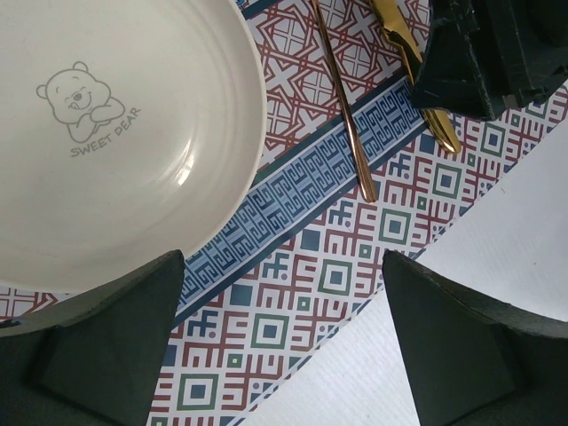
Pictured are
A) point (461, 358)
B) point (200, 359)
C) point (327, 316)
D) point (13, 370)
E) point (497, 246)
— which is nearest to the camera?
point (13, 370)

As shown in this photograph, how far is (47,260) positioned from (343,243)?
187mm

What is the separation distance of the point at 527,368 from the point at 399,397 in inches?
10.60

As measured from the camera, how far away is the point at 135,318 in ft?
0.34

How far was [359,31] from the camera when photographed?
0.25 m

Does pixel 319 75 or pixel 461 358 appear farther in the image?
pixel 319 75

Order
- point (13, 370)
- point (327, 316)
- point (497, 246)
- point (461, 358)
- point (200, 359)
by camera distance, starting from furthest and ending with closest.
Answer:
point (497, 246) → point (327, 316) → point (200, 359) → point (461, 358) → point (13, 370)

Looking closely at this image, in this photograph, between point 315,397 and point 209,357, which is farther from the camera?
point 315,397

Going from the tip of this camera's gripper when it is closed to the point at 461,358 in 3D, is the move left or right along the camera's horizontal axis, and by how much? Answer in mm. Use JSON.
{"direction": "right", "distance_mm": 44}

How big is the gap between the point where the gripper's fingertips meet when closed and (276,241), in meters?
0.10

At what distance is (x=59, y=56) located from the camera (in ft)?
0.61

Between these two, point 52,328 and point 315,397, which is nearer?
point 52,328

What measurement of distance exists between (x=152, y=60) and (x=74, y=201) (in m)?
0.09

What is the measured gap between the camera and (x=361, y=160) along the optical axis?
0.26 metres

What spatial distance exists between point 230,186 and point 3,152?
4.76 inches

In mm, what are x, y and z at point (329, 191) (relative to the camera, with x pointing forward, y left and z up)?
(253, -32, 20)

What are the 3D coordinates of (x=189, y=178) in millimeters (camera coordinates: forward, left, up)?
(215, 60, 24)

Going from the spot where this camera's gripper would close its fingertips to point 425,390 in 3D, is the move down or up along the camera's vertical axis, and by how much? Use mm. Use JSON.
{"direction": "down", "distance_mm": 35}

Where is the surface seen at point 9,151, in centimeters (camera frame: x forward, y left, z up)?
(18.4, 14.8, 3.6)

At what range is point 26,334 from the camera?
0.06 m

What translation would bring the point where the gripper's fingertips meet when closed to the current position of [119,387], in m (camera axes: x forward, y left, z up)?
(-0.057, 0.043, -0.028)

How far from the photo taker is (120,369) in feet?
0.30

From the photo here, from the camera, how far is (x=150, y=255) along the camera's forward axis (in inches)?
7.91

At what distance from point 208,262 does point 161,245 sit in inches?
1.41

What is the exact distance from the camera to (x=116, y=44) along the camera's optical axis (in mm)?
196

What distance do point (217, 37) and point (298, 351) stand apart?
217mm

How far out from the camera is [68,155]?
19.4 cm
